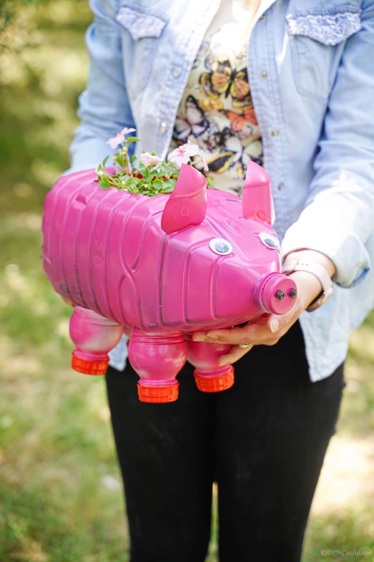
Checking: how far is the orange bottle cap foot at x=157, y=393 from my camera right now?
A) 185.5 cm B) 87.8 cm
B

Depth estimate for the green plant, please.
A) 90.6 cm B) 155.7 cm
A

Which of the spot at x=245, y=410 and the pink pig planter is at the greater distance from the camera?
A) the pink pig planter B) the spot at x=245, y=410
B

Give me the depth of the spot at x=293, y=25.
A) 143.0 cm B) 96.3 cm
B

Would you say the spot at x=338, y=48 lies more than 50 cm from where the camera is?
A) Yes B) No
A

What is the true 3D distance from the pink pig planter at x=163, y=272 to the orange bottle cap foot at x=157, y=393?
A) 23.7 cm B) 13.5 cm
B

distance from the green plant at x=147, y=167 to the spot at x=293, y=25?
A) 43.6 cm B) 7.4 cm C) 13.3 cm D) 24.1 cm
D

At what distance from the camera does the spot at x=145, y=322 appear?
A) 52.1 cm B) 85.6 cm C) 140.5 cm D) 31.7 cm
B

